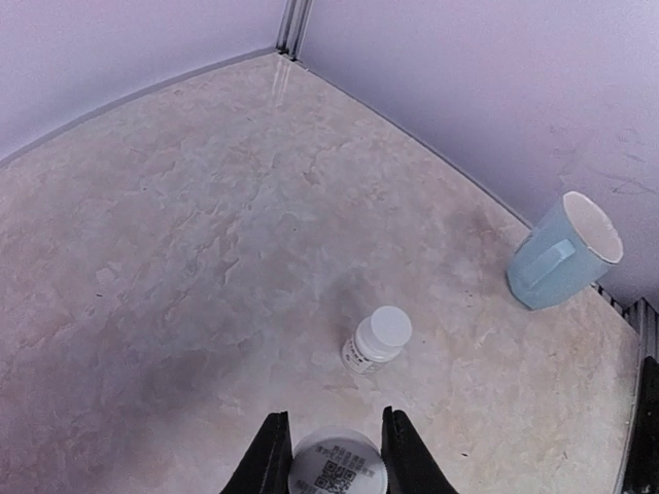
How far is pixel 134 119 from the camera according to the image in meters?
0.36

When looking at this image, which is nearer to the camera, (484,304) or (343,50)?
(484,304)

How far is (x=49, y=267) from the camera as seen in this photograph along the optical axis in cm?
23.6

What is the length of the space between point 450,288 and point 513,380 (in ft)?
0.35

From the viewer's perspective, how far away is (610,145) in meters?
0.36

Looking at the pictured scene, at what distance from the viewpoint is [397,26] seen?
462mm

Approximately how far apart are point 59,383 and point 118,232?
0.445ft

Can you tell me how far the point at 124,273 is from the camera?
25.5cm

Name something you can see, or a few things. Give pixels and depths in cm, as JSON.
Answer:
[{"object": "pale blue mug", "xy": [561, 257], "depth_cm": 25.3}, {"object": "white bottle", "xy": [338, 465], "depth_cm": 7.9}]

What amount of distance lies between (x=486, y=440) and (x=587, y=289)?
0.27 metres

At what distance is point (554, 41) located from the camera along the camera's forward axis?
34.1cm

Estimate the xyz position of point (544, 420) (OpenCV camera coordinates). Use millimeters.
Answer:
(198, 160, 270)

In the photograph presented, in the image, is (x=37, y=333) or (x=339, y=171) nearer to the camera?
(x=37, y=333)

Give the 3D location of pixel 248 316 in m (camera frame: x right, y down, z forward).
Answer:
(-0.061, 0.052, 0.265)

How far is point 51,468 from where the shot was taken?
0.515 feet

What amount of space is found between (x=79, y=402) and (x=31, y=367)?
49 millimetres

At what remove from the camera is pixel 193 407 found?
0.705 ft

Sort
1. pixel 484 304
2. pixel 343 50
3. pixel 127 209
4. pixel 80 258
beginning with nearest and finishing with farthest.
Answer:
pixel 80 258 → pixel 127 209 → pixel 484 304 → pixel 343 50
